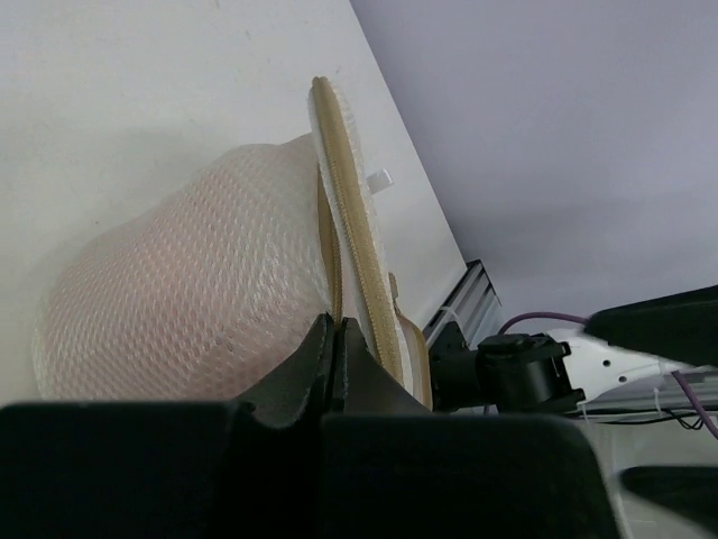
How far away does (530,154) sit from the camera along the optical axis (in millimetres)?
644

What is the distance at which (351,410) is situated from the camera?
74mm

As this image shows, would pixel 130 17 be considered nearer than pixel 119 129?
No

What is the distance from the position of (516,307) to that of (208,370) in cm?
66.9

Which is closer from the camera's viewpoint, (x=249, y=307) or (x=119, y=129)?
(x=249, y=307)

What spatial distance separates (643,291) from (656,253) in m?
0.061

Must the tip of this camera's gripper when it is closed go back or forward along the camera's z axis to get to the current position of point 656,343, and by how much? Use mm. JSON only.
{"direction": "forward", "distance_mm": 19}

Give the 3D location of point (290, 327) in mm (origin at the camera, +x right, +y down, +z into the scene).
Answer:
(-24, 19, 156)

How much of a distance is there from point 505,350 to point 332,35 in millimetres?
441

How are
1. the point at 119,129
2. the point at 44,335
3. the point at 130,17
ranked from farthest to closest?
the point at 130,17 → the point at 119,129 → the point at 44,335

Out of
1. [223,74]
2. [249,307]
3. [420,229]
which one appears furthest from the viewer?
[420,229]

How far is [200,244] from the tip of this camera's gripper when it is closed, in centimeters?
6.8

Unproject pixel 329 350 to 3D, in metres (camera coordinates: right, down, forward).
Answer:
(-0.007, 0.020, 0.110)

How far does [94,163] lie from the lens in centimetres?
27.5

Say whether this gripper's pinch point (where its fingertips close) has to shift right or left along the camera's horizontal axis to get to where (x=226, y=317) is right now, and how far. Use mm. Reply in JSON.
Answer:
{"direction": "left", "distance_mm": 43}

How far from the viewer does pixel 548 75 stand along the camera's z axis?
0.596 metres

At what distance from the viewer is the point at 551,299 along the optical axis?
2.342ft

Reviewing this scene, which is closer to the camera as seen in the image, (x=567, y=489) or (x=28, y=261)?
(x=567, y=489)

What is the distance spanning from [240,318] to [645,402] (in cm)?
74.5

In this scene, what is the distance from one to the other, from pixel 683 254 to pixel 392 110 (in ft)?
1.495

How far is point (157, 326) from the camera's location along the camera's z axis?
17.2cm

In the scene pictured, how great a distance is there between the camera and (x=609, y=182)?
2.005 ft

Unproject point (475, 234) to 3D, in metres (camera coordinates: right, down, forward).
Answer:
(0.196, -0.064, 0.730)

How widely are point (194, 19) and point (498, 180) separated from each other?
1.563 ft

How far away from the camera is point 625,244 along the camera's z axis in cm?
63.2

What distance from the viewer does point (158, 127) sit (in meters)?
0.319

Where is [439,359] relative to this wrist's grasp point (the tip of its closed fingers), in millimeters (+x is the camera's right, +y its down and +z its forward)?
(102, 84, 365)
